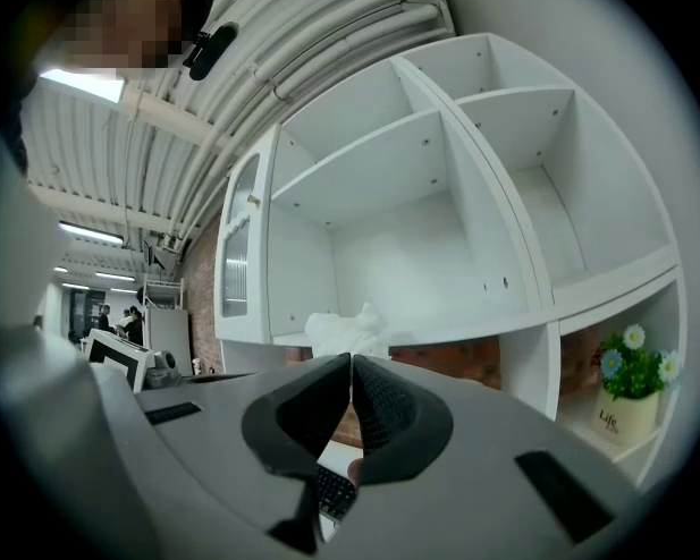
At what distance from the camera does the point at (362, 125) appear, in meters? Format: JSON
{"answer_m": 0.445}
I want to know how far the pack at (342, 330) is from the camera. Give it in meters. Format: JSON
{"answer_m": 0.142}
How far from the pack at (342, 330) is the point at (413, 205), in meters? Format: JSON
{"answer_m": 0.418}
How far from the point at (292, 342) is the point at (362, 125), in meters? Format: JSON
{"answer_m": 0.658}
